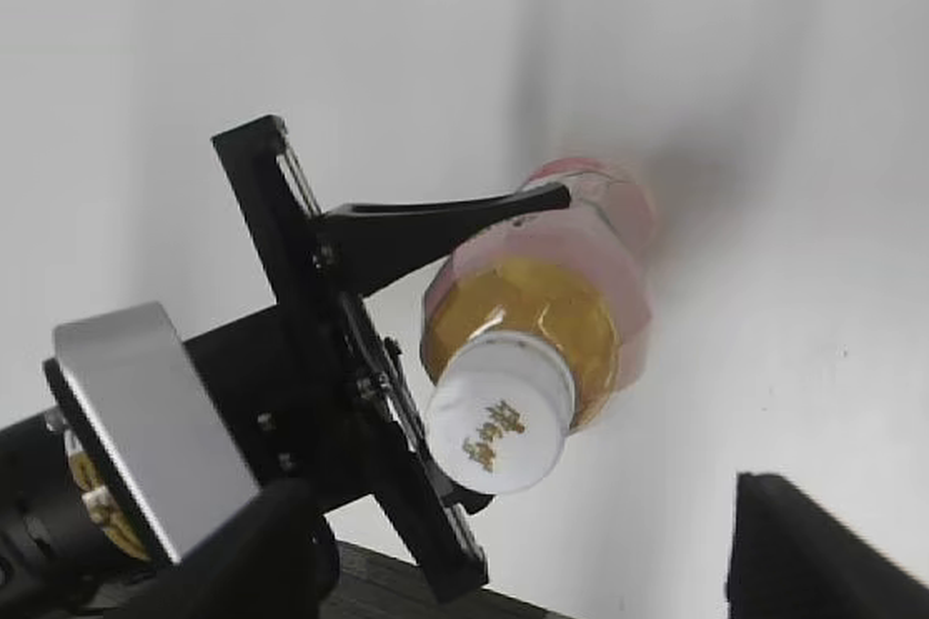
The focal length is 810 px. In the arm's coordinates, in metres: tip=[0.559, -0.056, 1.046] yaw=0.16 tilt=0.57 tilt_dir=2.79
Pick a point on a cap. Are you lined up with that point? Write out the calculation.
Cap: at (501, 425)
Spot straight below the gripper: (817, 336)
Error right in the image ≈ -0.026 m
Error up in the image ≈ 0.006 m (as if seen from straight overhead; perspective puts the point's pixel below the landing spot)
Image right, in the arm's axes = (cos(yaw), sin(yaw)) = (cos(0.16), sin(0.16)) = (0.987, 0.159)
Image up, in the arm's axes = (-sin(yaw), cos(yaw)) = (-0.159, 0.987)
Move = error right × image right + error up × image up = -0.026 × (0.987, 0.159) + 0.006 × (-0.159, 0.987) = (-0.027, 0.002) m
Target = tip + move = (0.559, -0.056) + (-0.027, 0.002) = (0.532, -0.054) m
Distance to move = √((-0.027)² + 0.002²) = 0.027 m
Lined up (within 0.02 m)? 0.027 ≥ 0.02, so no
